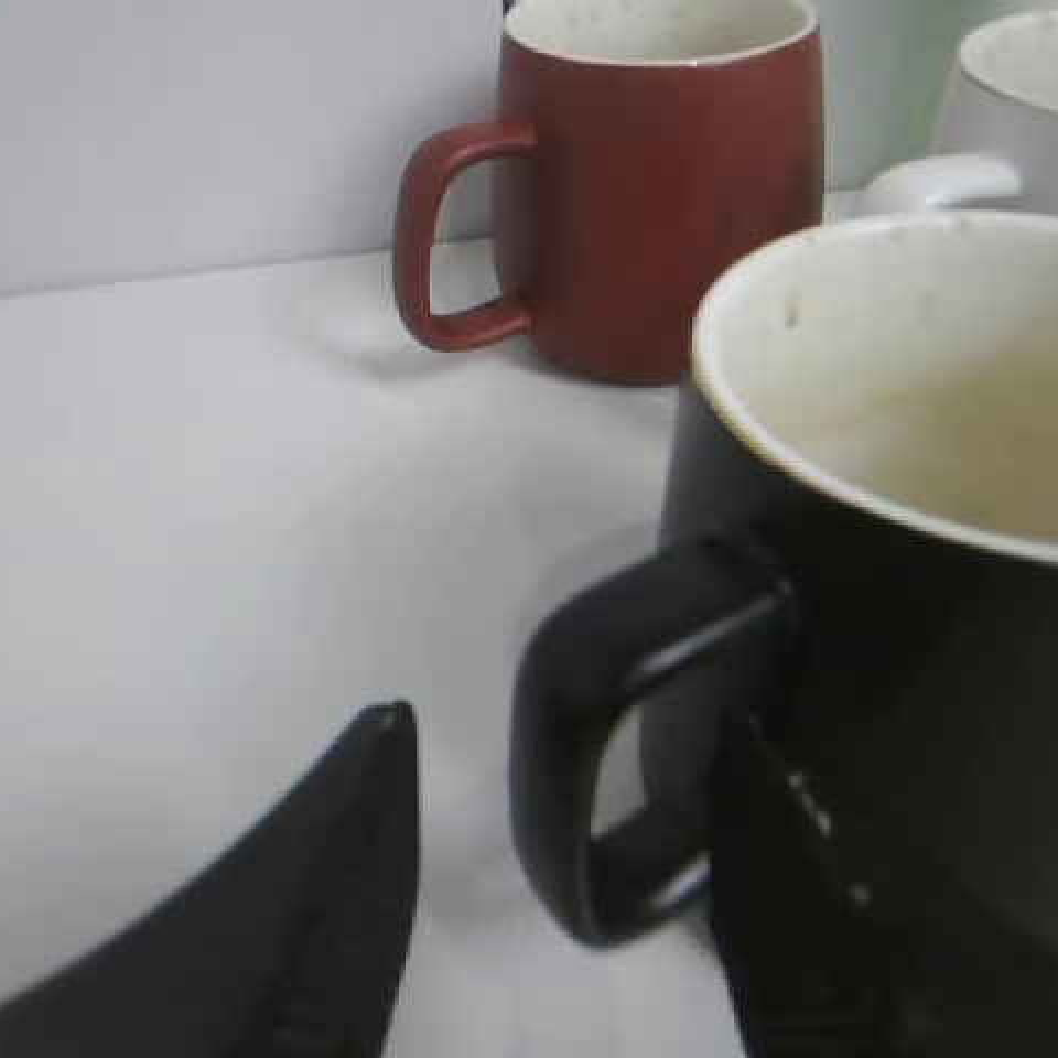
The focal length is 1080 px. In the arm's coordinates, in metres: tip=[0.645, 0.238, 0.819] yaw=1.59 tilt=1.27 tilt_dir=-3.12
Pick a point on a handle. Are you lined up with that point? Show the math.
Handle: pixel (594, 739)
Spot straight below the gripper: (558, 778)
Offset right in the image: about 0.004 m
Offset up in the image: about 0.002 m
Image right, in the arm's axes = (cos(yaw), sin(yaw)) = (cos(1.59), sin(1.59)) = (-0.019, 1.000)
Image up, in the arm's axes = (-sin(yaw), cos(yaw)) = (-1.000, -0.019)
Move = offset right * image right + offset up * image up = 0.004 * (-0.019, 1.000) + 0.002 * (-1.000, -0.019) = (-0.002, 0.004) m
New position = tip + move = (0.645, 0.238) + (-0.002, 0.004) = (0.643, 0.242) m
Length of the move = sqrt((-0.002)^2 + 0.004^2) = 0.004 m
Lined up (within 0.02 m)? 0.004 < 0.02, so yes
